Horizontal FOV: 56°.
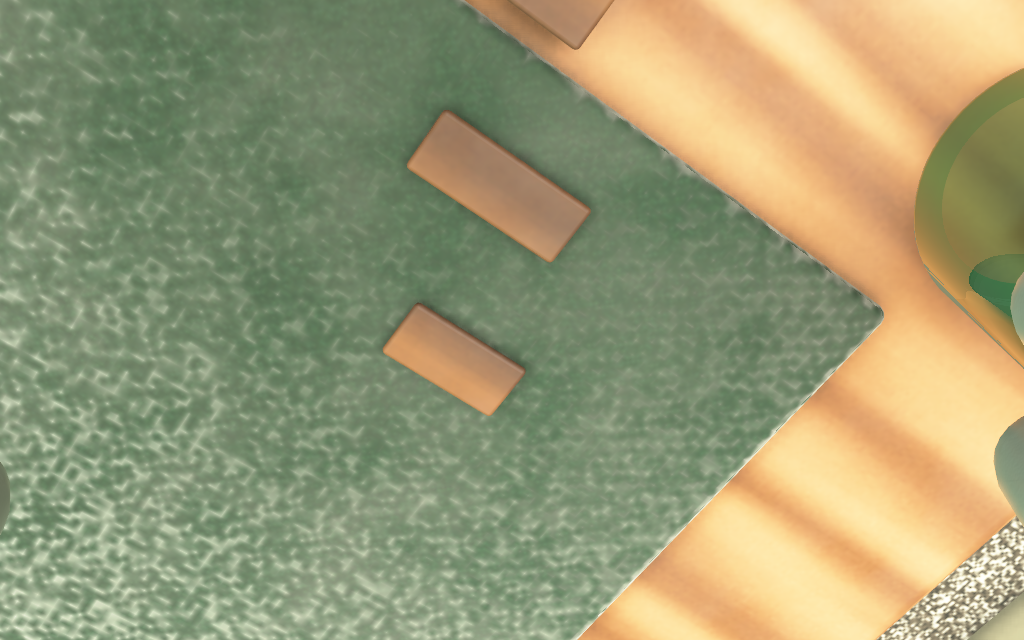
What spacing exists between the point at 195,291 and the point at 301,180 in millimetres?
48

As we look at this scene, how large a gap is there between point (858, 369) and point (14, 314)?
25.8 cm

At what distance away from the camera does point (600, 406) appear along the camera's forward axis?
0.982 feet

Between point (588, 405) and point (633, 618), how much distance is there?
3.78 inches

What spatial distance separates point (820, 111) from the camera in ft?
0.883

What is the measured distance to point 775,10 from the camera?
257 millimetres

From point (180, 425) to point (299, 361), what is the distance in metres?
0.045

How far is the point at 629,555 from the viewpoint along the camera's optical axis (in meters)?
0.324

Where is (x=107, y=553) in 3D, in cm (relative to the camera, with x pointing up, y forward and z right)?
(-7.8, 32.1, -13.5)

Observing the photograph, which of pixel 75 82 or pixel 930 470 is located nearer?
pixel 75 82

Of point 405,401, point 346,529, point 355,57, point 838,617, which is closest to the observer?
point 355,57

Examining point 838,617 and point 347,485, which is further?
point 838,617

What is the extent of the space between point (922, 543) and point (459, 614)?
0.163 meters

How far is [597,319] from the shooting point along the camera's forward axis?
28.7 cm

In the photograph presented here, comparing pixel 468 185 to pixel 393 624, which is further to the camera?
pixel 393 624

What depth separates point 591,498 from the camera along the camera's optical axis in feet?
1.031

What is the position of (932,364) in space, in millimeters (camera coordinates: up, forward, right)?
(-14, 304, 133)

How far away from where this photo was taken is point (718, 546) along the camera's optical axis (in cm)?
33.3

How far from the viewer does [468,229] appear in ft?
0.899

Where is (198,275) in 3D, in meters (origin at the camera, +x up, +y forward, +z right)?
(0.013, 0.279, -0.091)

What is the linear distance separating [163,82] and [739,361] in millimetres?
183

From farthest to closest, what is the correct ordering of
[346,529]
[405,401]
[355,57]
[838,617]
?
[838,617]
[346,529]
[405,401]
[355,57]

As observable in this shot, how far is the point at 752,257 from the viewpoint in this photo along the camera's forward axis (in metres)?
0.279
